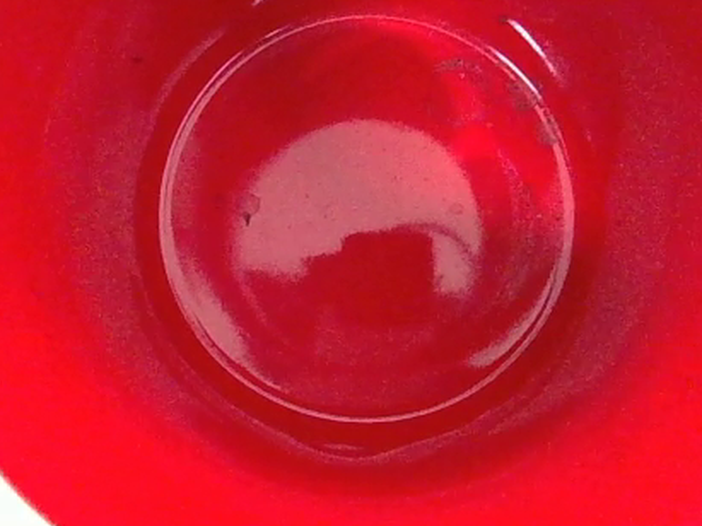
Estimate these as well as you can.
Query: At what distance from the camera does the spot at (591, 31) appear? Answer in centimetres.
Result: 9.6
Query: depth of the spot at (591, 79)
Answer in centimetres.
Result: 10.2
Query: How far off is the spot at (287, 98) from whoever took this picture? Answer in centimetres.
Result: 12.7
Query: is the camera less than 10 cm away from the spot at (284, 366)
Answer yes or no.
Result: No.
Query: How far away does the spot at (550, 234) sit from the point where this was shot? Answer in centimetres.
Result: 12.4
